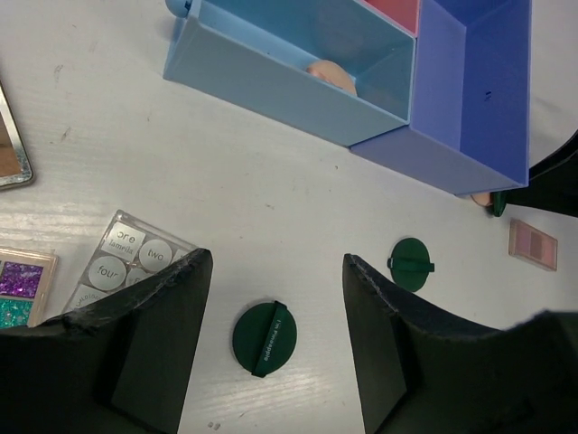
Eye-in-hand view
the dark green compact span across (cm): 5.2
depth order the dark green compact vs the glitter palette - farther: dark green compact
